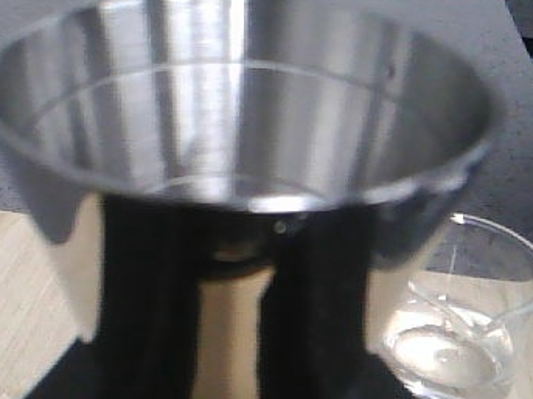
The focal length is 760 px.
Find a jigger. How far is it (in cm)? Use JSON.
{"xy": [238, 162], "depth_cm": 10.7}
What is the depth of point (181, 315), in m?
0.059
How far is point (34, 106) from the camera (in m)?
0.082
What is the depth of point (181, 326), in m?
0.060
